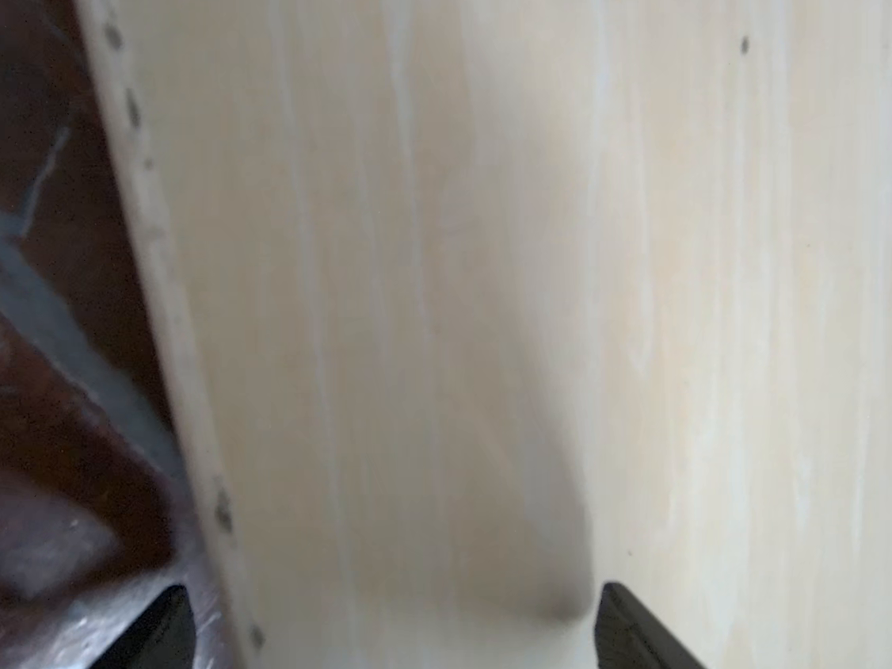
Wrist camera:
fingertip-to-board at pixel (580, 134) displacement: Right by 0.029 metres, up by 0.073 metres, forward by 0.024 metres.
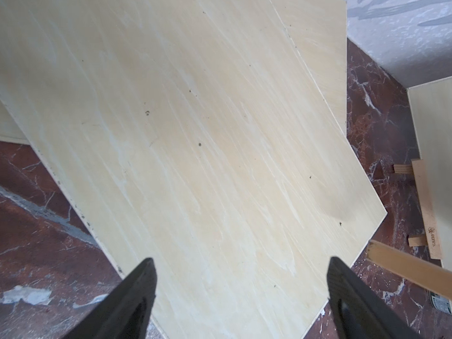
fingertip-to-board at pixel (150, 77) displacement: Left by 0.094 metres, up by 0.047 metres, forward by 0.166 metres.
